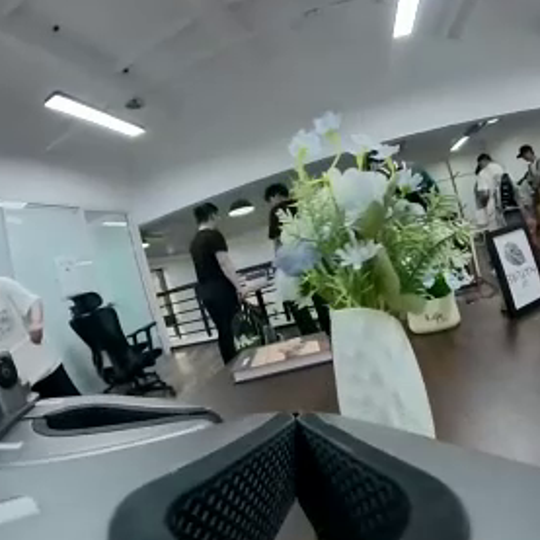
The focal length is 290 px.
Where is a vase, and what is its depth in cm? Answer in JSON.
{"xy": [381, 369], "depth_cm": 19.4}
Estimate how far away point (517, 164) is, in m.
4.20
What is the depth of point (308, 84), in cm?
354.6
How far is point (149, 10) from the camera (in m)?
2.17
